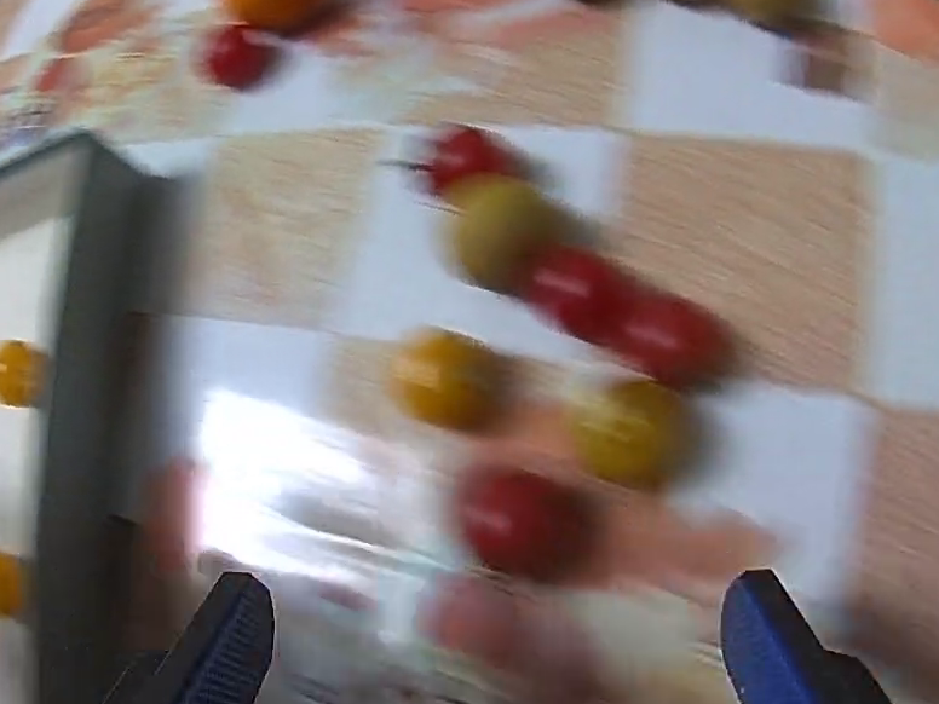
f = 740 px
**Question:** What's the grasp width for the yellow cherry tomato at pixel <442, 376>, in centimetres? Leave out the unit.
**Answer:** 2.4

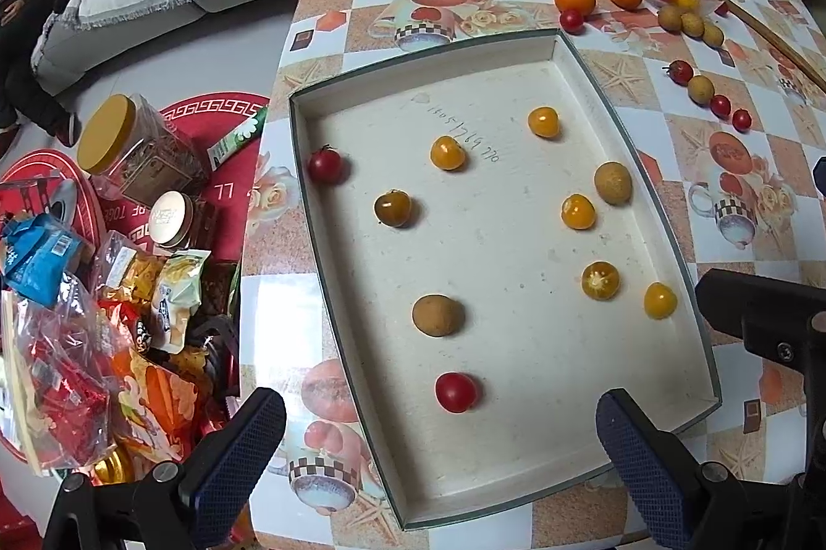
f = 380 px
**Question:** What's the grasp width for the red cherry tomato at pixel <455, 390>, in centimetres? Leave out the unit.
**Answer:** 2.3

